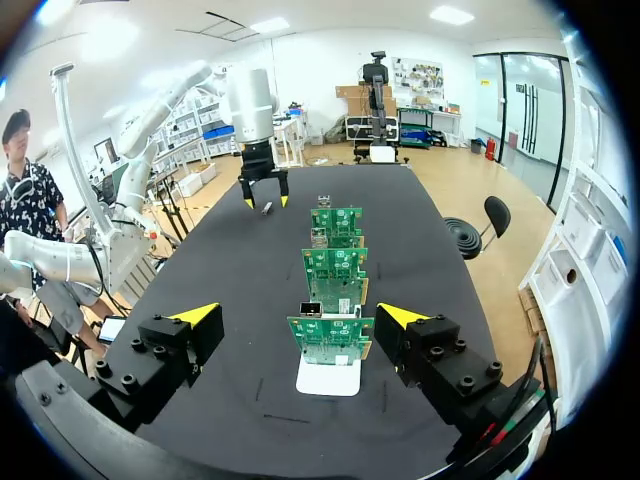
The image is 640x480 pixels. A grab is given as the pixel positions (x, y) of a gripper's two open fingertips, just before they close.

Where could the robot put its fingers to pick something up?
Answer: [[277, 333], [385, 328]]

